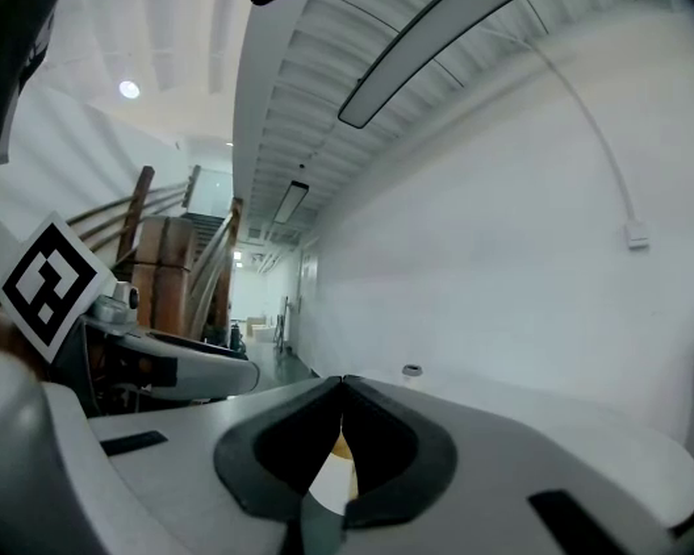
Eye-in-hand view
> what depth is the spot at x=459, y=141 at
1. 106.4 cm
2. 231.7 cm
1
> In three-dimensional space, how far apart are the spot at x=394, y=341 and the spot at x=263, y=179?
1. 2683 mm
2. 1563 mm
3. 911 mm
1
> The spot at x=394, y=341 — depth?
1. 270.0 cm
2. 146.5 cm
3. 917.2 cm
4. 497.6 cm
2
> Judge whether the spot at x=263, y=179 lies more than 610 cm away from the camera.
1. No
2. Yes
1
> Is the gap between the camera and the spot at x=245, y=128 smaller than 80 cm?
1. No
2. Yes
1
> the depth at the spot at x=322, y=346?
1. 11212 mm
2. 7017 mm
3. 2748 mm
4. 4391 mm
3
